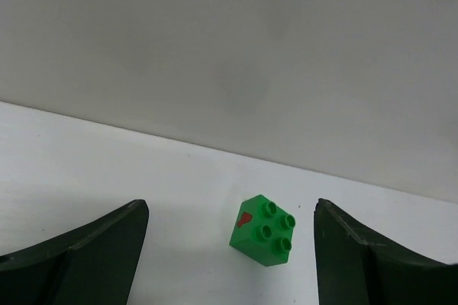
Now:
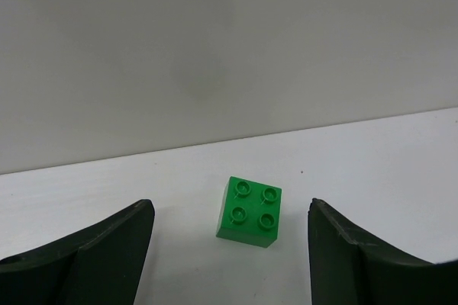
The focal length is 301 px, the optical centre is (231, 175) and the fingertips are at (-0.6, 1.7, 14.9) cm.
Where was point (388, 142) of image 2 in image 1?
[358, 203]
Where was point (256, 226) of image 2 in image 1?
[273, 246]
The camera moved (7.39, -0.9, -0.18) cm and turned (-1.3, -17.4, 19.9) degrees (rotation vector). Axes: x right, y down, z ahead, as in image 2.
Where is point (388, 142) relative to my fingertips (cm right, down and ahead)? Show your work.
Same point in image 1: (358, 203)
Lens distortion: small
With the camera's turn undone = (358, 203) rotated by (1.3, 17.4, -19.9) degrees = (485, 129)
Disparity in x = 485 − 388 = 97 px
Pixels from centre = 485 − 231 = 254 px
Depth = (focal length × move right − pixels from centre × move ahead) / disparity = (301 × 7.39 − 254 × (-0.18)) / 97 = (2224.39 − (-45.72)) / 97 = 2270.11 / 97 = 23.4 cm
Right of the camera ≈ 12.4 cm
Down from the camera ≈ -2.6 cm
From the fingertips = (right, down, depth) − fingertips = (12.4, -2.6, 23.4) − (-0.6, 1.7, 14.9) = (13.0, -4.3, 8.5) cm
Would the fingertips close on that exact spot? no
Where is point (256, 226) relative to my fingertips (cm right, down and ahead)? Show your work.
Same point in image 1: (273, 246)
Lens distortion: small
With the camera's turn undone = (273, 246) rotated by (1.3, 17.4, -19.9) degrees = (395, 209)
Disparity in x = 395 − 256 = 139 px
Pixels from centre = 395 − 231 = 164 px
Depth = (focal length × move right − pixels from centre × move ahead) / disparity = (301 × 7.39 − 164 × (-0.18)) / 139 = (2224.39 − (-29.52)) / 139 = 2253.91 / 139 = 16.2 cm
Right of the camera = (x − centre x) × depth / focal length = (256 − 231) × 16.2 / 301 = 1.3 cm
Down from the camera = (y − centre y) × depth / focal length = (226 − 175) × 16.2 / 301 = 2.7 cm
From the fingertips = (right, down, depth) − fingertips = (1.3, 2.7, 16.2) − (-0.6, 1.7, 14.9) = (1.9, 1.0, 1.3) cm
Would the fingertips close on that exact spot? maybe
